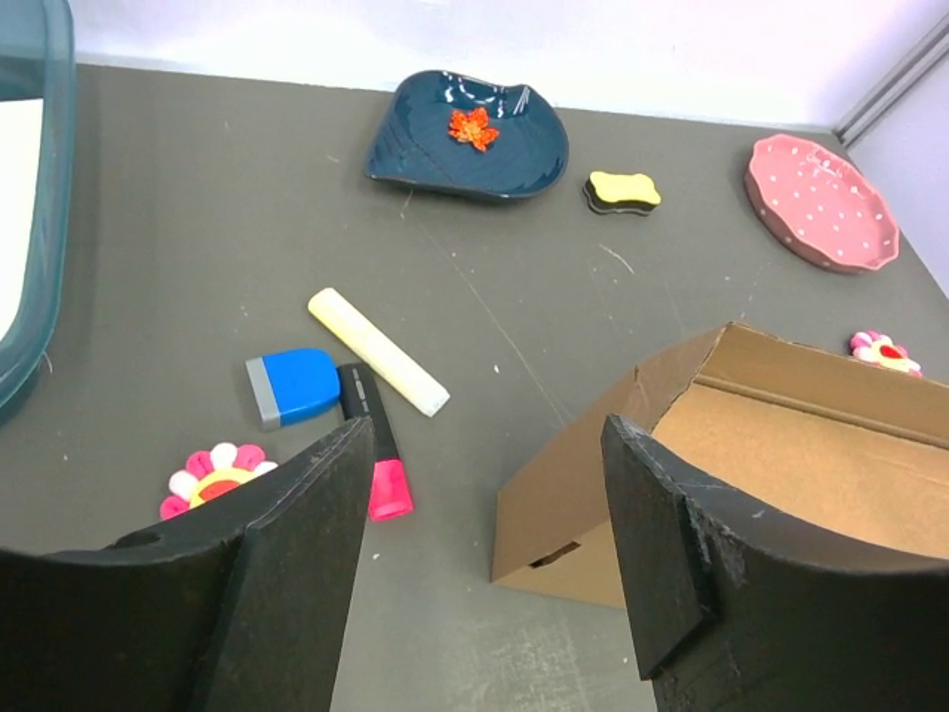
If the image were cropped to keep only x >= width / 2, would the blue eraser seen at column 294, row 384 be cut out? yes
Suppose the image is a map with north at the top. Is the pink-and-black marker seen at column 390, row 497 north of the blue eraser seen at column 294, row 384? no
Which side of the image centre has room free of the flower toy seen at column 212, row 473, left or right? right
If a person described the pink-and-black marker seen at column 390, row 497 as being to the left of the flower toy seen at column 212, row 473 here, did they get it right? no
